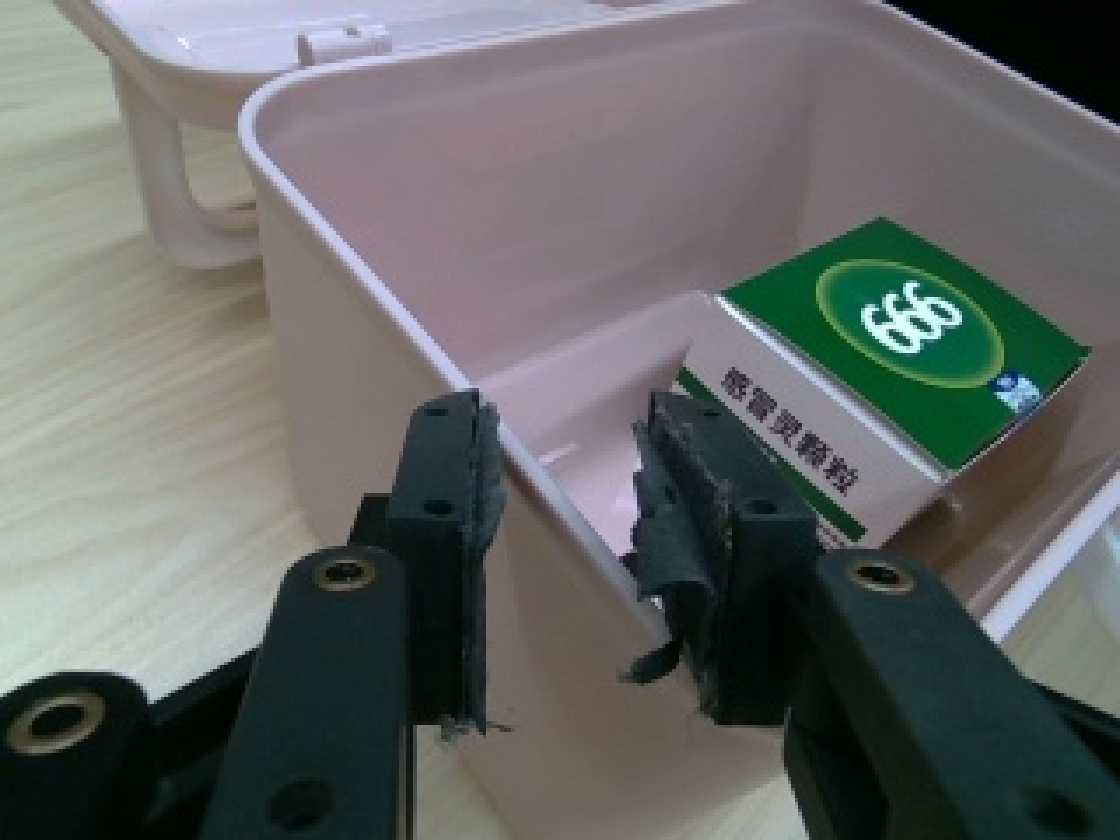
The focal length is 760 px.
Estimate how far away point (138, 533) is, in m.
0.219
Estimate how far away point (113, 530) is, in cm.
21.8
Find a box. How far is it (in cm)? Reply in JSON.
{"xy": [869, 355], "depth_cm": 19.8}
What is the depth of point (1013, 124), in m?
0.219
